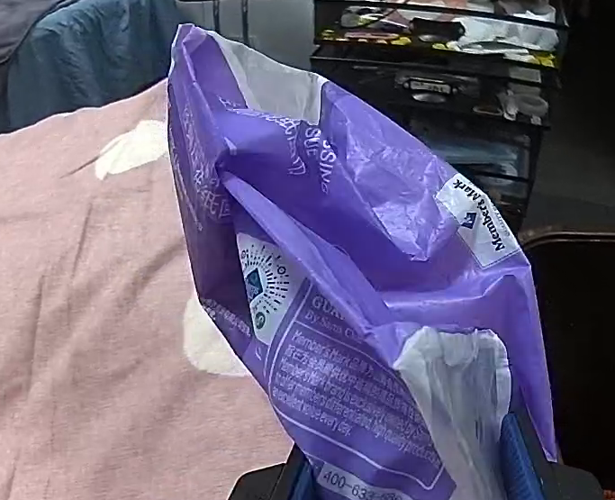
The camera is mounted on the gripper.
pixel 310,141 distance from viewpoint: 9.9 centimeters
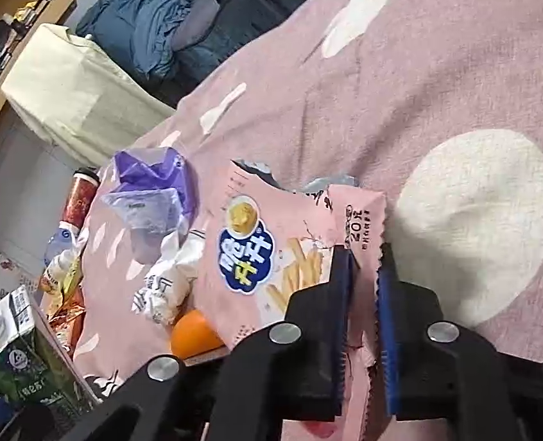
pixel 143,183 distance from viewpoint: 37.4 centimeters
